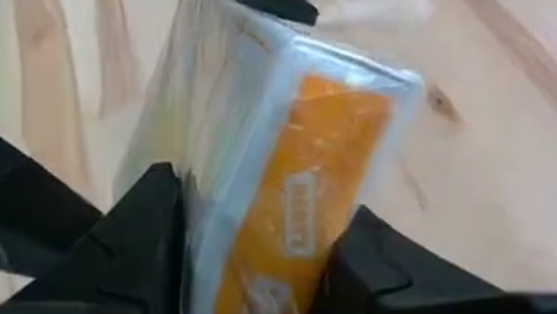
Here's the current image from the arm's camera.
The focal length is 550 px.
estimated depth of the point at x=275, y=154: 6.9 centimeters
measured depth of the point at x=473, y=2: 27.1 centimeters
viewer distance to the point at x=530, y=98: 24.3 centimeters
camera proximity the point at x=254, y=235 vs the point at x=43, y=194: The point at x=254, y=235
